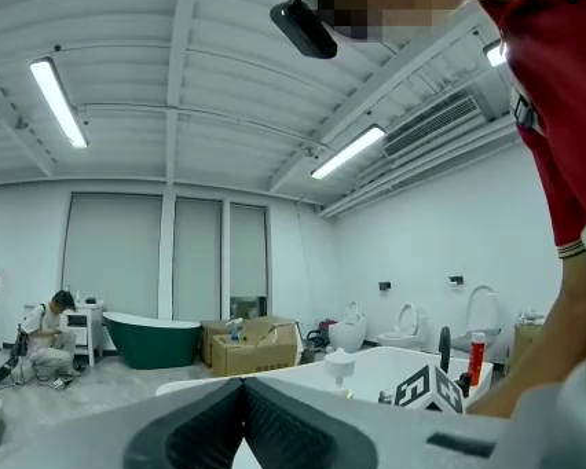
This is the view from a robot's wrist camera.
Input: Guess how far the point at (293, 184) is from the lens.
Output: About 13.4 feet
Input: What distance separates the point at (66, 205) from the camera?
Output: About 7.1 feet
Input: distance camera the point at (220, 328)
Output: About 7.4 feet
